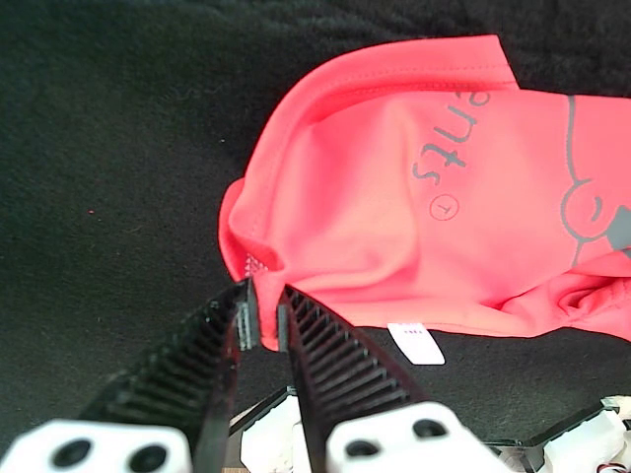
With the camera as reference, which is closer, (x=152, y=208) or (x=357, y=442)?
(x=357, y=442)

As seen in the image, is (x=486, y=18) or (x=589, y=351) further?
(x=589, y=351)

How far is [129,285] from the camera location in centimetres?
22.5

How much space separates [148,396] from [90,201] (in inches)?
5.63

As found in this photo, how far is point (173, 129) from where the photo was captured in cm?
18.9

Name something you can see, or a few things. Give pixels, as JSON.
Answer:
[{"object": "small white label", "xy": [414, 342]}]

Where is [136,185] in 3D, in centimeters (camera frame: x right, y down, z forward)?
(-7.5, -2.0, 20.0)

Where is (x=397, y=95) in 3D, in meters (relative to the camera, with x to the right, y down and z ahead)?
(0.035, -0.051, 0.169)

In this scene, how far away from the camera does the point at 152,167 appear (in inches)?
7.72

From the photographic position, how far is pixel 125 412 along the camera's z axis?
0.081 m

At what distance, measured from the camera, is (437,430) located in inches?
3.09

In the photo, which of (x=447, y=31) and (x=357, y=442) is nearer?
(x=357, y=442)

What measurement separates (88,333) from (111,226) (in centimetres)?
6.9

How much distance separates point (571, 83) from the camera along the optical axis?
0.180m

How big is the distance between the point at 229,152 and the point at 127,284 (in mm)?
88

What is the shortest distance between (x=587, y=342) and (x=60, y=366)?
0.922 ft

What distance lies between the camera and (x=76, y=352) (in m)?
0.244

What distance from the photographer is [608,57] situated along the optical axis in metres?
0.177
